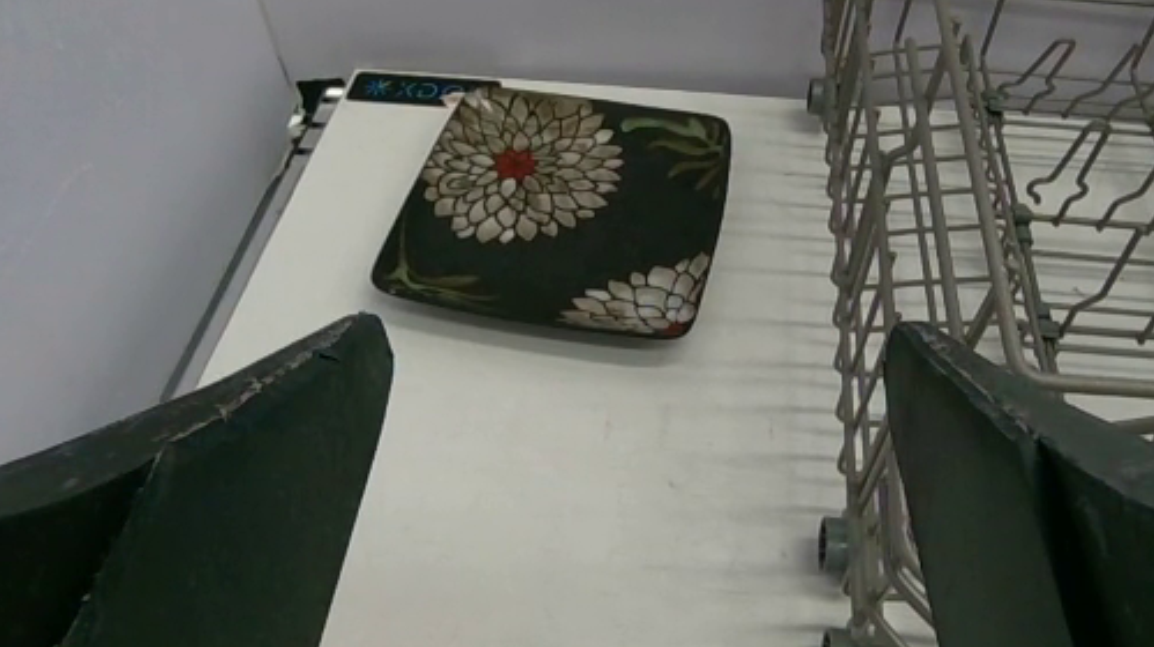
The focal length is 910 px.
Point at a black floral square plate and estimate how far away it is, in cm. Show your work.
Position in the image: (560, 211)
Edges: (413, 190), (717, 233)
Size in pixels = sqrt((717 - 413)^2 + (233 - 190)^2) = 307 px
Physical size: about 19.4 cm
Distance from the camera = focal length * physical size / size in pixels = 910 * 19.4 / 307 = 57.5 cm
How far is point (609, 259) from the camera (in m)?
0.554
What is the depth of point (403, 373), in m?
0.507
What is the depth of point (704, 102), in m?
0.670
